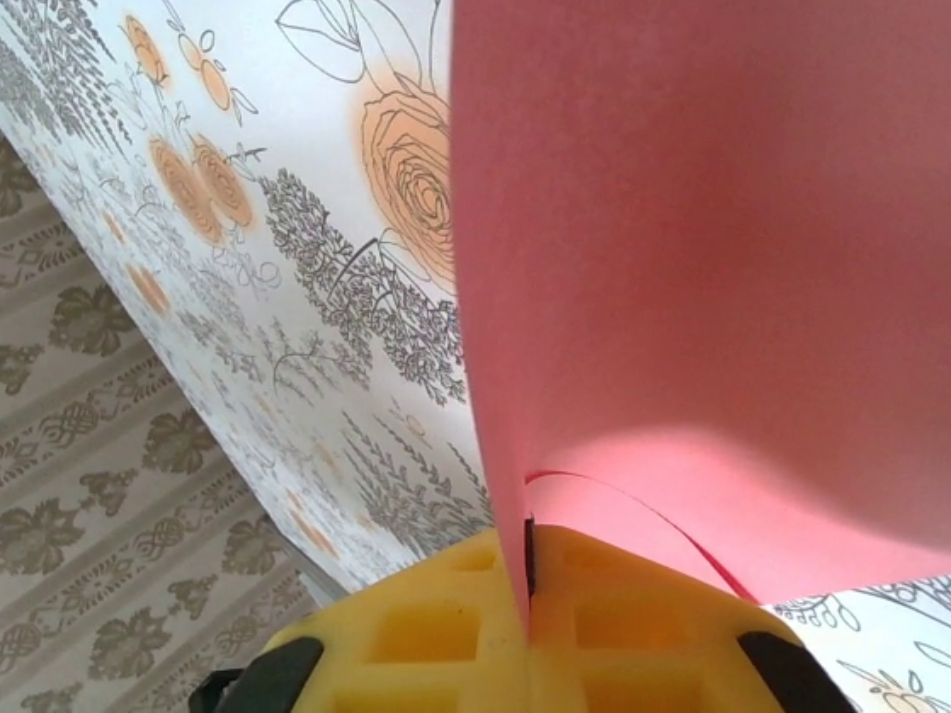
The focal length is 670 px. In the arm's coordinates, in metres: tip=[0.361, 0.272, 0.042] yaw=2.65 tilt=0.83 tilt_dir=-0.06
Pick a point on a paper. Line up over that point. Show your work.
Paper: pixel (737, 205)
Spot straight below the gripper: (614, 471)
Error right in the picture ≈ 0.006 m
Error up in the picture ≈ 0.048 m
Picture right, in the arm's axes = (cos(yaw), sin(yaw)) = (cos(2.65), sin(2.65)) = (-0.882, 0.472)
Picture up, in the arm's axes = (-sin(yaw), cos(yaw)) = (-0.472, -0.882)
Move = error right * picture right + error up * picture up = 0.006 * (-0.882, 0.472) + 0.048 * (-0.472, -0.882) = (-0.028, -0.040) m
Target = tip + move = (0.361, 0.272) + (-0.028, -0.040) = (0.333, 0.232) m
Length of the move = sqrt((-0.028)^2 + (-0.040)^2) = 0.049 m
Lined up to begin with (within 0.02 m)? 0.049 >= 0.02, so no
